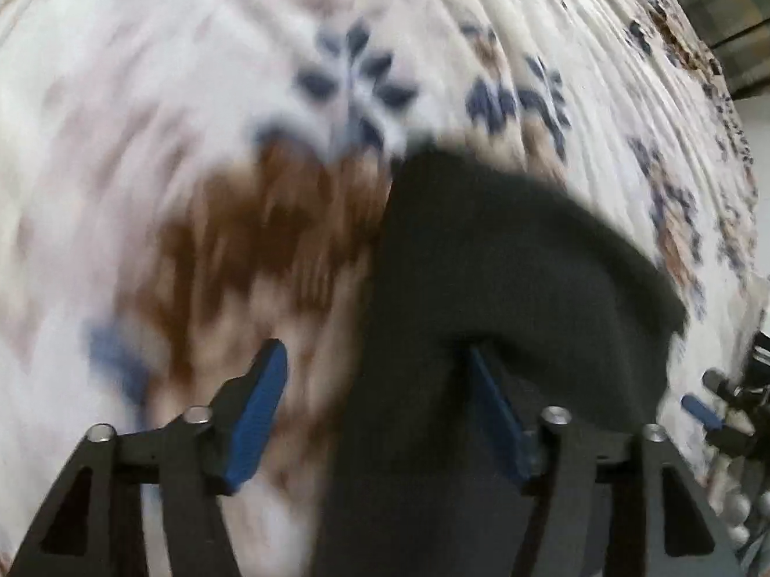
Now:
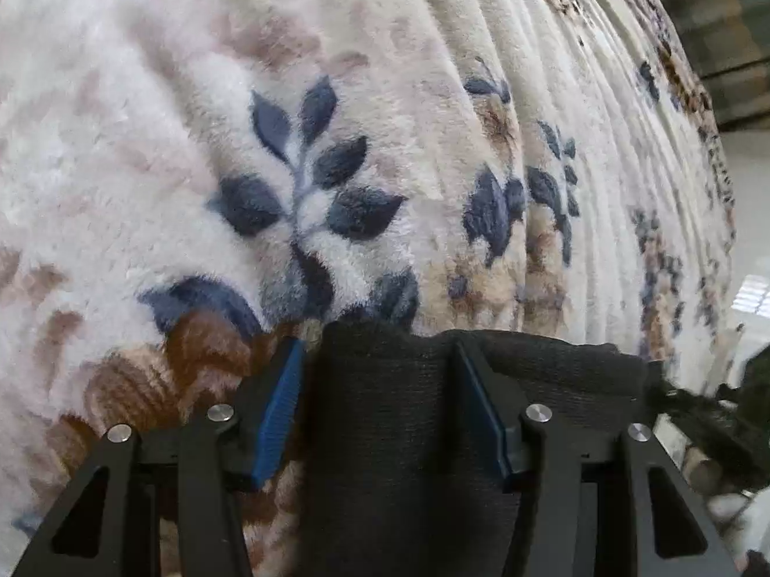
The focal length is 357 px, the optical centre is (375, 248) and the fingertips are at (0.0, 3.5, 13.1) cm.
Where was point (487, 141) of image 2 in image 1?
[479, 62]
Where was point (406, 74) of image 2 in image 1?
[415, 19]
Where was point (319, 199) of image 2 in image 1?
[363, 87]
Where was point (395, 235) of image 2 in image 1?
[418, 110]
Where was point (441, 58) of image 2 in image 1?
[438, 10]
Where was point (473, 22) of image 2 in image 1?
out of view
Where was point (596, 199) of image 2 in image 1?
[586, 118]
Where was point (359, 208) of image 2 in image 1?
[390, 94]
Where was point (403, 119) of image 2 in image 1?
[415, 45]
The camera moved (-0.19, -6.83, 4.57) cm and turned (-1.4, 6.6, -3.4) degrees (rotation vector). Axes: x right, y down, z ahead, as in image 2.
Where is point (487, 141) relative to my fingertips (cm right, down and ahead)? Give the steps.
Match in image 1: (479, 62)
Lens distortion: too large to triangulate
Estimated depth ≈ 15.5 cm
Right of the camera ≈ 5.2 cm
Down from the camera ≈ -5.0 cm
From the fingertips = (right, down, depth) - fingertips = (5.2, -5.0, 15.5) - (0.0, 3.5, 13.1) = (5.2, -8.5, 2.4) cm
If I closed now, would that point be between the fingertips? no
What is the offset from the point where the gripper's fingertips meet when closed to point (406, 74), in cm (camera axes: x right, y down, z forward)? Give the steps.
Match in image 1: (415, 19)
Lens distortion: too large to triangulate
Estimated depth ≈ 13.5 cm
Right of the camera ≈ 1.3 cm
Down from the camera ≈ -7.2 cm
From the fingertips = (right, down, depth) - fingertips = (1.3, -7.2, 13.5) - (0.0, 3.5, 13.1) = (1.3, -10.7, 0.4) cm
If I closed now, would that point be between the fingertips? no
